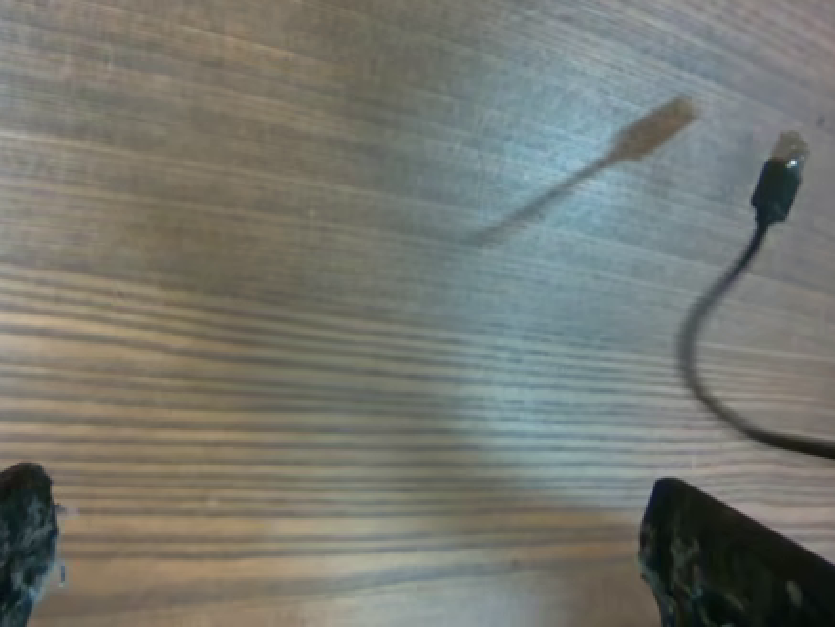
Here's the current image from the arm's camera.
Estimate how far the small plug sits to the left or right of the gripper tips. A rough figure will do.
Right: 0.18 meters.
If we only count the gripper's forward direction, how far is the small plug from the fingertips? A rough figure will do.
0.18 meters.
